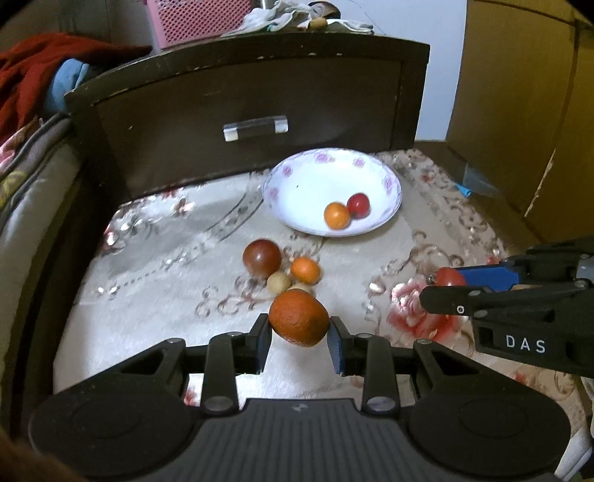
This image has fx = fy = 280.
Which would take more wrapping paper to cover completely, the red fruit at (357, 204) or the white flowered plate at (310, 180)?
The white flowered plate

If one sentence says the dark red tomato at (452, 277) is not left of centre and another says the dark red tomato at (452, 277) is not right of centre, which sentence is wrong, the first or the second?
The second

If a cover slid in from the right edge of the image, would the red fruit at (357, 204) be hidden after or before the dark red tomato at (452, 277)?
After

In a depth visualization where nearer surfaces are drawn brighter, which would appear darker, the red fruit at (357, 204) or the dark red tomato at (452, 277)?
The red fruit

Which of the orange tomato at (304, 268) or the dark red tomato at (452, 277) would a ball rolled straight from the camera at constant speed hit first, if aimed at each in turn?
The dark red tomato

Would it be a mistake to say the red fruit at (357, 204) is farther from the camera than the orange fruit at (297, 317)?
No

